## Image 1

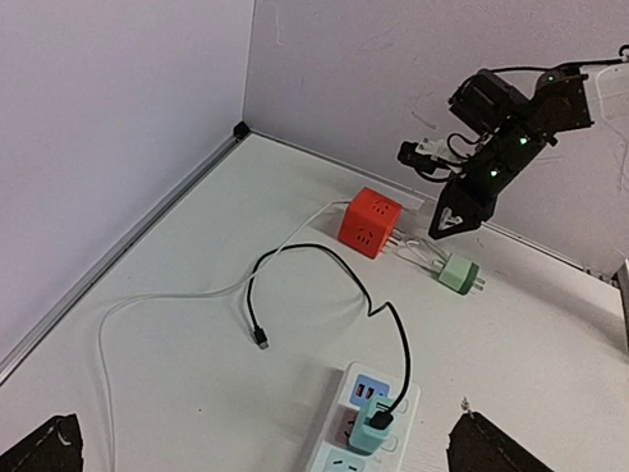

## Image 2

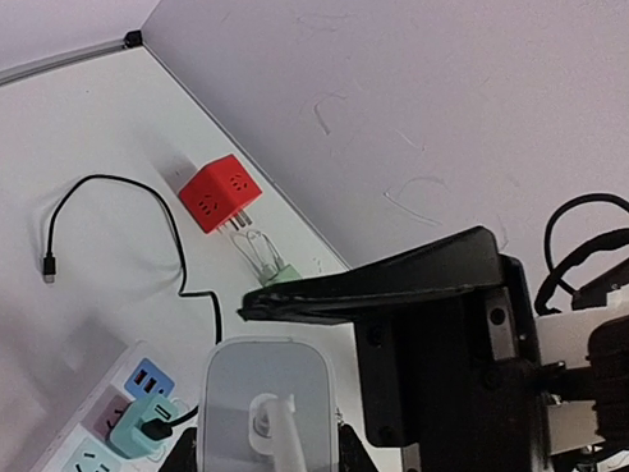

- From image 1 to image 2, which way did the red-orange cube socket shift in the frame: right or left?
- Left
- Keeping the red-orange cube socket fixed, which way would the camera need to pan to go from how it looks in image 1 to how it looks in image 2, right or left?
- Right
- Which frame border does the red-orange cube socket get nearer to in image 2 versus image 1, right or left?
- Left
